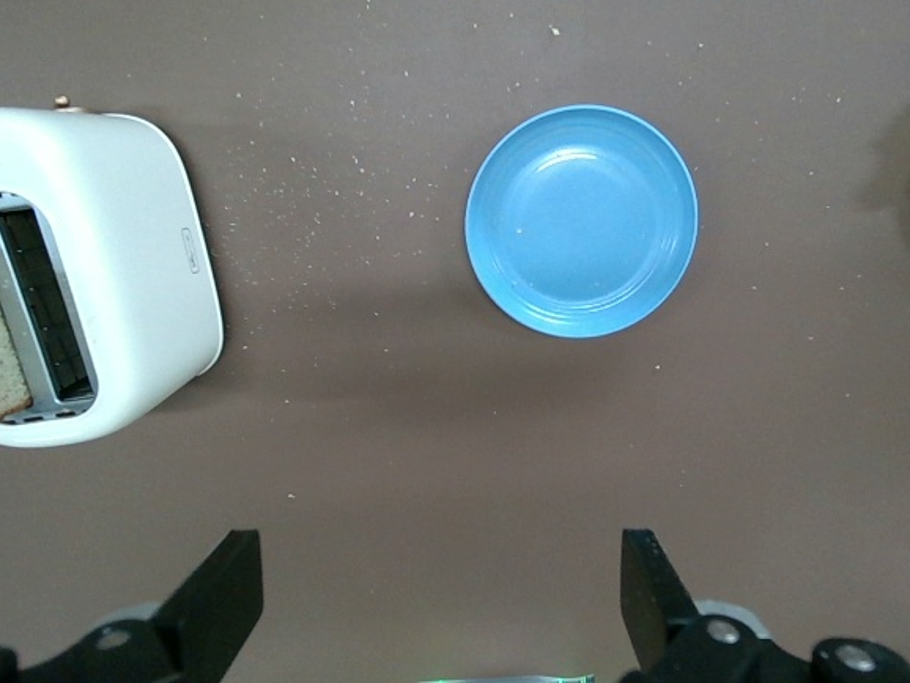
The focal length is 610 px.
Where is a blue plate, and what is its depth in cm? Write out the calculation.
Pixel: (583, 202)
Edges: (466, 221), (696, 221)
Apparent size = 696 − 466 = 230 px
Actual size ≈ 19.6 cm
Depth = focal length × actual size / apparent size = 610 × 19.6 / 230 = 52.0 cm
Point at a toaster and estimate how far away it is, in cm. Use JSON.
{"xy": [87, 225], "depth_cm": 38.1}
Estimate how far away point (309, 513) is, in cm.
60.9
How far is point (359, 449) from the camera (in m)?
0.59
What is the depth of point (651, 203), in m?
0.53
